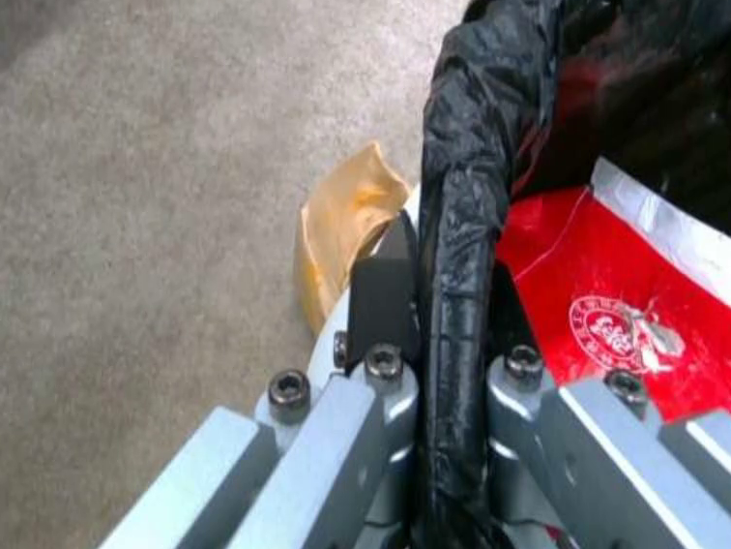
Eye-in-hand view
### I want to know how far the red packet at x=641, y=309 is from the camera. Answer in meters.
Roughly 0.206 m

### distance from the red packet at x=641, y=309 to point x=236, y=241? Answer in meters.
Roughly 0.399 m

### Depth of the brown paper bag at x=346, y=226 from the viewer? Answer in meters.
Roughly 0.464 m

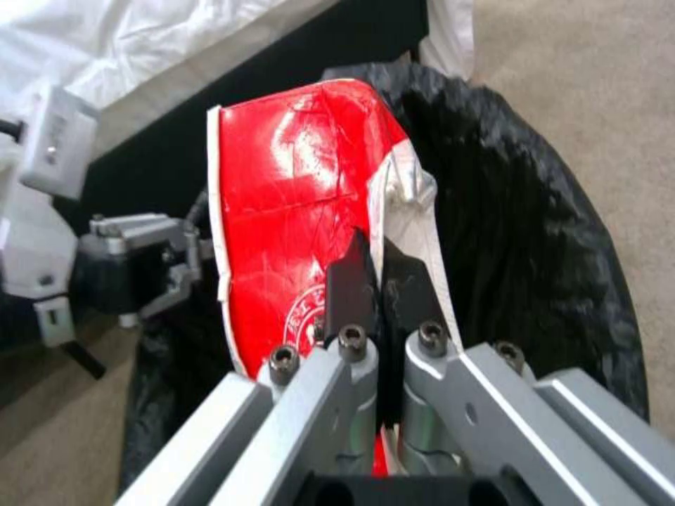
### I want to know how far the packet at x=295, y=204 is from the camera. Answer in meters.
Roughly 0.162 m

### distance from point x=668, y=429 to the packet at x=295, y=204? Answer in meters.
Roughly 0.532 m

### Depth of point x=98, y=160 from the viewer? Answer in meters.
Roughly 0.618 m

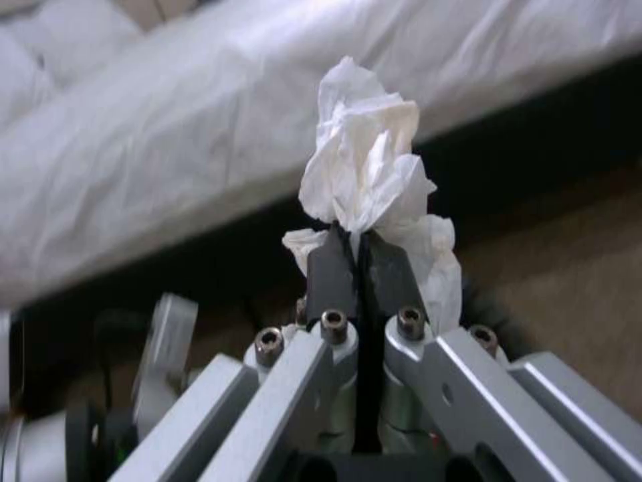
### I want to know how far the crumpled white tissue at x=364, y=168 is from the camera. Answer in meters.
Roughly 0.134 m

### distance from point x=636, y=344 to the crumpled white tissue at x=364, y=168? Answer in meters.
Roughly 0.731 m

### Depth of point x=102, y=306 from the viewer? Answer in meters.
Roughly 0.749 m

